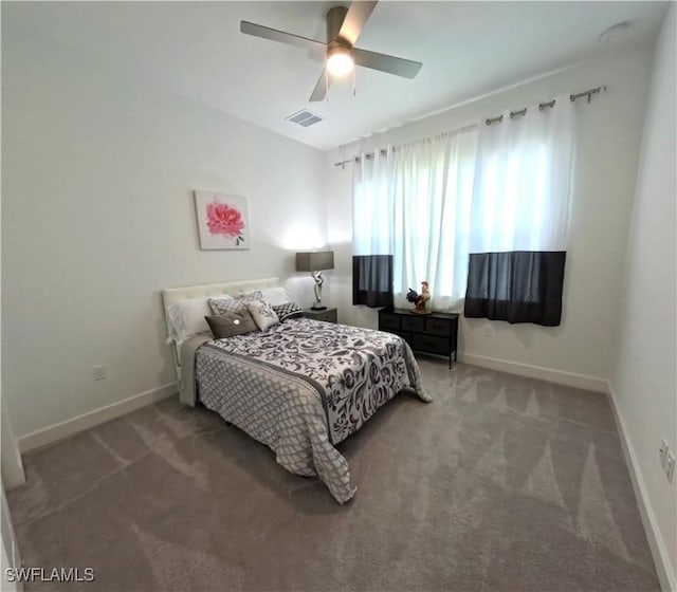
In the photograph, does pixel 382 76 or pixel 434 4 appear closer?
pixel 434 4

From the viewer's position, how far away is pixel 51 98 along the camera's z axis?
1960 mm

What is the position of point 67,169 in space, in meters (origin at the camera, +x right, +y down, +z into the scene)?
(-2.02, -0.94, 2.04)

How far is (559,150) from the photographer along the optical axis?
241 cm

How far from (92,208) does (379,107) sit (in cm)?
281

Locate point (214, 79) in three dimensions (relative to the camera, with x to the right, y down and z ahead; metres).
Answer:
(-1.08, -1.89, 2.38)

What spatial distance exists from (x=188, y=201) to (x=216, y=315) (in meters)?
1.20

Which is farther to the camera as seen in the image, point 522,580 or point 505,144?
point 505,144

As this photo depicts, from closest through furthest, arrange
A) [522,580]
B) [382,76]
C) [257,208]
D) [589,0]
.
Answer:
[522,580] < [589,0] < [382,76] < [257,208]

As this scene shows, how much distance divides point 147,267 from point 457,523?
293 centimetres

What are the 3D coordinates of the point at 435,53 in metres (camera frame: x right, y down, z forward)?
(0.75, -1.89, 2.12)

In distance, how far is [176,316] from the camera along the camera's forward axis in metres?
2.53

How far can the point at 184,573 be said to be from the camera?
1.17 m

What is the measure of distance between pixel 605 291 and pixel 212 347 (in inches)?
135

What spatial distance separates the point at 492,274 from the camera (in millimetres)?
2828

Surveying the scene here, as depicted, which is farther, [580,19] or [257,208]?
[257,208]

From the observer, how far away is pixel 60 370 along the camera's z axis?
2084 mm

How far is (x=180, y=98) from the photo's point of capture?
102 inches

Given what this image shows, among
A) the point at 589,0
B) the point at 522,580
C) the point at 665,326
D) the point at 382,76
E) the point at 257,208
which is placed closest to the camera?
the point at 522,580

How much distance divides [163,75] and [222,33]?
798 millimetres

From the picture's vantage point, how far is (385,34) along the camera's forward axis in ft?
6.37

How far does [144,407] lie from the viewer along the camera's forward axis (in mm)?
2477

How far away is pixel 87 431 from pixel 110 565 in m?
1.36
